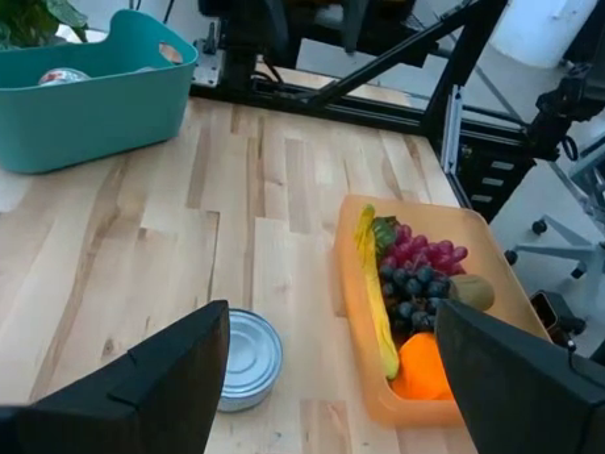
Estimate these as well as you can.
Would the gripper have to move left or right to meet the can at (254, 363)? Left.
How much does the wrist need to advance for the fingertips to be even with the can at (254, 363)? 8.1 in.
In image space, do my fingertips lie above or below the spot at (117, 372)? Above.
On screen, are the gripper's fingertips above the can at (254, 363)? Yes.
